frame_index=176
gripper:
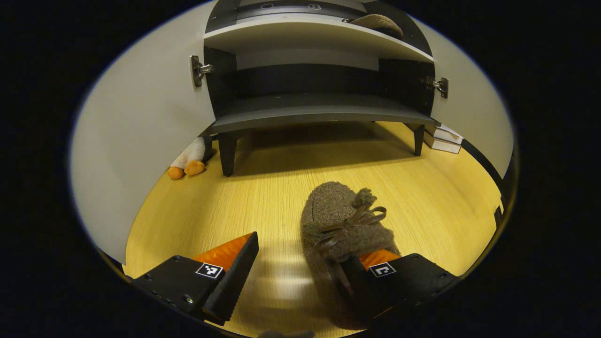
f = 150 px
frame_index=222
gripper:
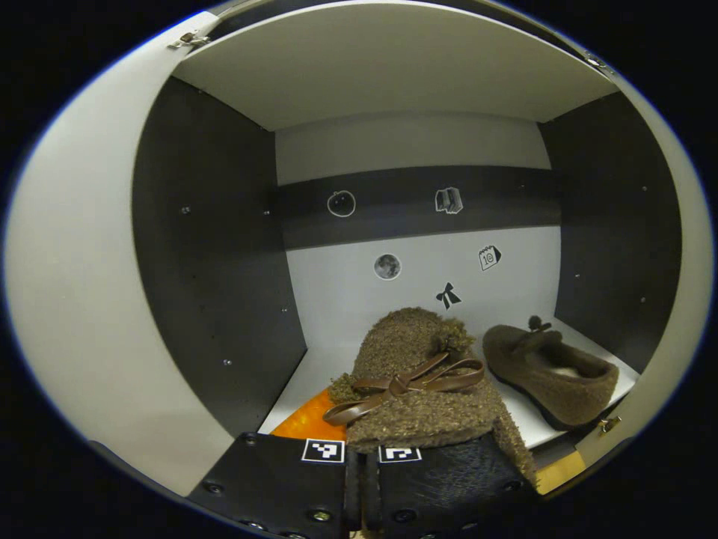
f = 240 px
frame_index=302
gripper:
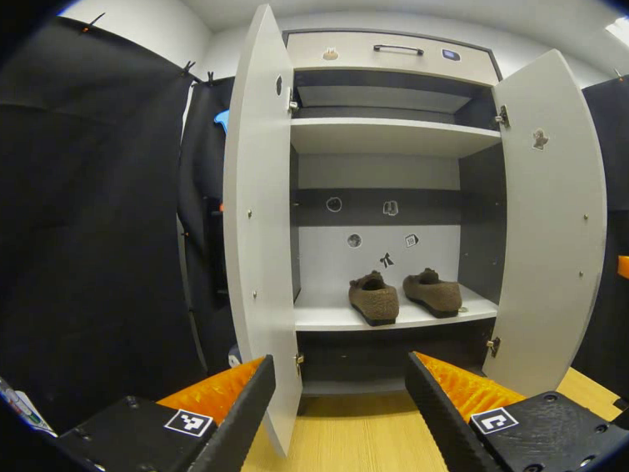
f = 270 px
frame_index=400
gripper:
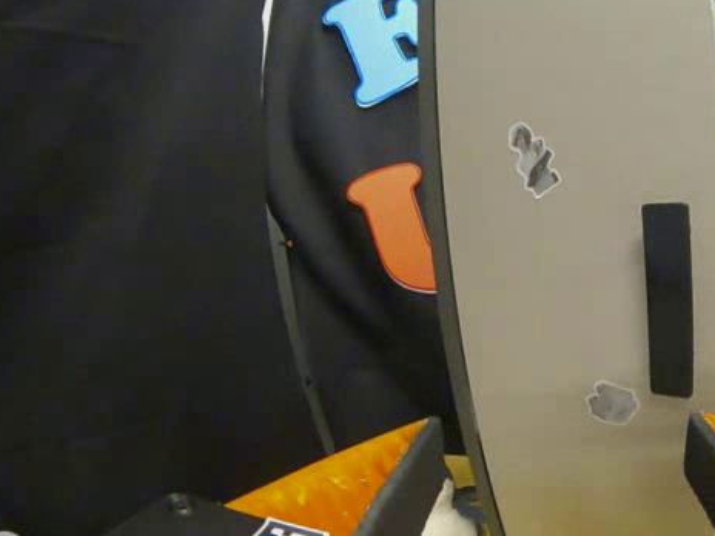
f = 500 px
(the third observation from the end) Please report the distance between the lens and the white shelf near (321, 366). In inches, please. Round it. 13
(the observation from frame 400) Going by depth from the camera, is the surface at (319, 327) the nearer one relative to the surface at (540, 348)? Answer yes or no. no
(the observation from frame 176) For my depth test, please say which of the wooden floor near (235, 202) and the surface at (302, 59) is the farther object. surface at (302, 59)
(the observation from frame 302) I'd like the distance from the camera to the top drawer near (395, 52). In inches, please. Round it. 17
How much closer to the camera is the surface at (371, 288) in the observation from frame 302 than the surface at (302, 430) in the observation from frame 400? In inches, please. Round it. 24
